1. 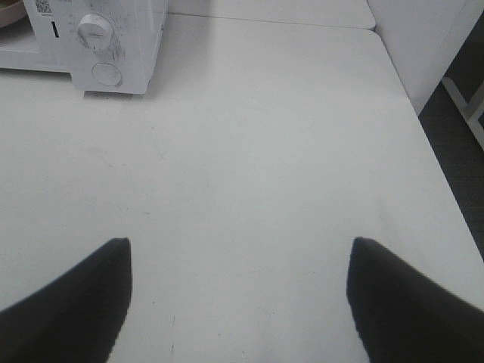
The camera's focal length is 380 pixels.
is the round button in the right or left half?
left
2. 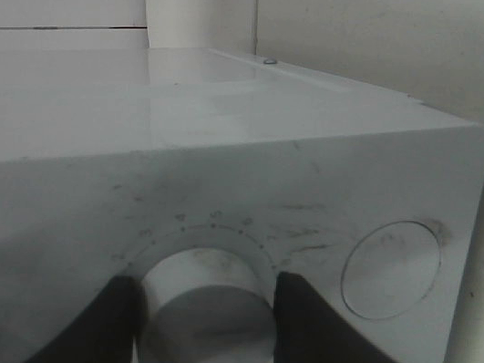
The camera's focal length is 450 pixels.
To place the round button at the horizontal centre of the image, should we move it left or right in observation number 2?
left
